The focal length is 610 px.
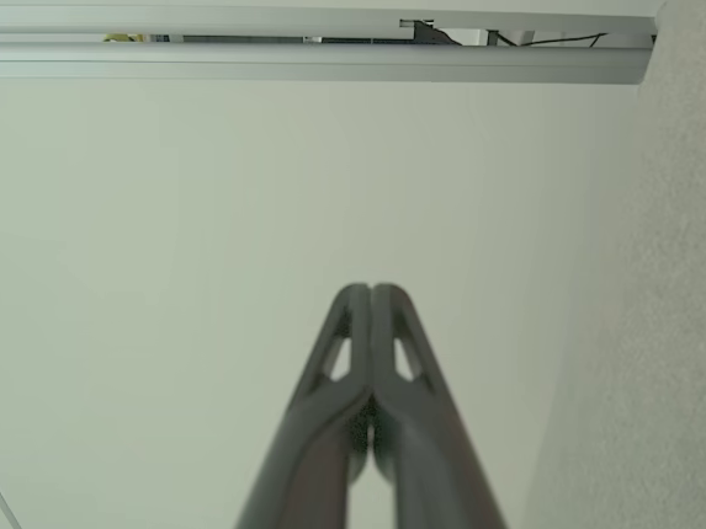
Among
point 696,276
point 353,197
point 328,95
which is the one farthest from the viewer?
point 353,197

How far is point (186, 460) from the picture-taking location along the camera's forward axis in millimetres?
1166

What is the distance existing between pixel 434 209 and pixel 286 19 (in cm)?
28.5

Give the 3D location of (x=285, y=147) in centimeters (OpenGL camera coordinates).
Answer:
(-8.1, 14.4, -73.4)

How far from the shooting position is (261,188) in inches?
30.52

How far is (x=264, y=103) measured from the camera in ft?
2.31

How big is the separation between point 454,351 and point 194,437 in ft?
1.73

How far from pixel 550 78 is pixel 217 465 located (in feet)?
3.01

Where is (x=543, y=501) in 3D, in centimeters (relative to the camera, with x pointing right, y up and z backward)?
(17.1, -21.1, -52.9)

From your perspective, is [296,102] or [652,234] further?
[296,102]

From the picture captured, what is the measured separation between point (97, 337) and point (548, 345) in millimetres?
705

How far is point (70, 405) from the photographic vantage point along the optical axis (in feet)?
3.61

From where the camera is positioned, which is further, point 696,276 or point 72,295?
point 72,295

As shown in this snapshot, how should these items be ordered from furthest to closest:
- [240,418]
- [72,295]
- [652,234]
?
[240,418]
[72,295]
[652,234]

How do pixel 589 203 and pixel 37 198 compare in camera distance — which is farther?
pixel 37 198

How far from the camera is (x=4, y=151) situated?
2.571ft

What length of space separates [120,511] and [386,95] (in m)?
1.10

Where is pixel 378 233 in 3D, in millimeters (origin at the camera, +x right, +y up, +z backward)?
(35, 43, -796)

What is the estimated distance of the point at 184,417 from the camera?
42.67 inches

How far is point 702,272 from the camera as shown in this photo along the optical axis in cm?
25.6

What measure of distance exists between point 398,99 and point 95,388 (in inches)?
29.33

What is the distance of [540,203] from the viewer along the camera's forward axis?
2.435ft

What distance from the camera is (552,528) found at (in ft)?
1.64
